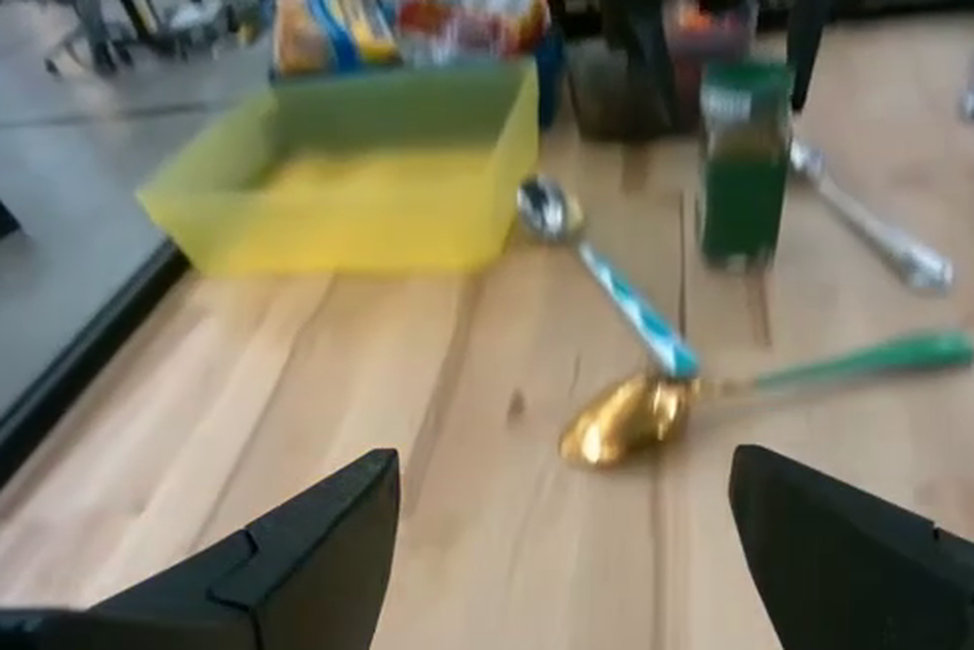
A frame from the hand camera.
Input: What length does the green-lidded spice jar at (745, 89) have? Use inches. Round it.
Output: 4 inches
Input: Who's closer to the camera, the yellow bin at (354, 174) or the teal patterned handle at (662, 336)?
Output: the teal patterned handle
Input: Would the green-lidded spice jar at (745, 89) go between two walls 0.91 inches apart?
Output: no
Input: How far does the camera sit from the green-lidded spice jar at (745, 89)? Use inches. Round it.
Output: 12 inches
